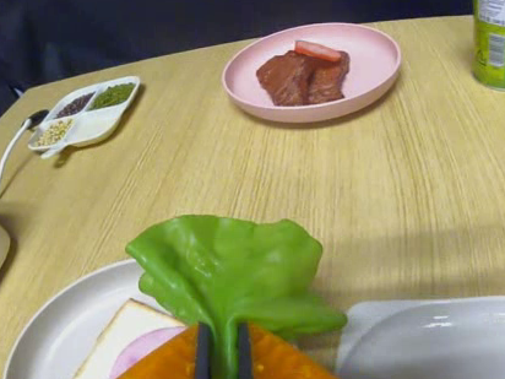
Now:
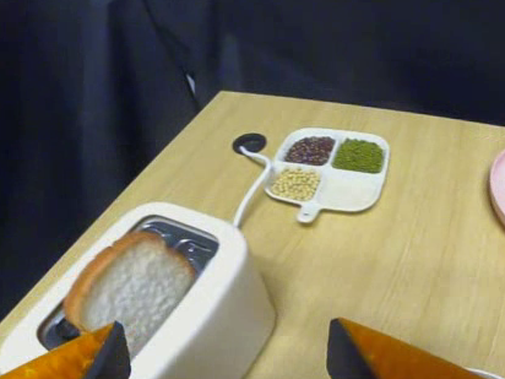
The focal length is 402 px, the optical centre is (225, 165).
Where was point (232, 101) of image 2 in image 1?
[33, 93]
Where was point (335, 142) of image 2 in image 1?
[96, 93]
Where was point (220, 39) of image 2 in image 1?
[40, 50]
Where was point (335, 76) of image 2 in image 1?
[128, 50]
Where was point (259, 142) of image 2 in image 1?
[44, 115]
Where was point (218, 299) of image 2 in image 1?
out of view
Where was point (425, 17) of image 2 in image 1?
out of view
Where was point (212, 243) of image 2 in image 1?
out of view
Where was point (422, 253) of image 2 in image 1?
[155, 159]
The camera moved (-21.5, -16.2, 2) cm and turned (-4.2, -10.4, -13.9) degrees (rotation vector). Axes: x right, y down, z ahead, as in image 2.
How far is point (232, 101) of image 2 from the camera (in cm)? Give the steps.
Same point in image 1: (33, 93)
Lens distortion: too large to triangulate
Depth: about 80.2 cm
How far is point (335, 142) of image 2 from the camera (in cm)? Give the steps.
Same point in image 1: (96, 93)
Lens distortion: too large to triangulate
Depth: about 58.2 cm
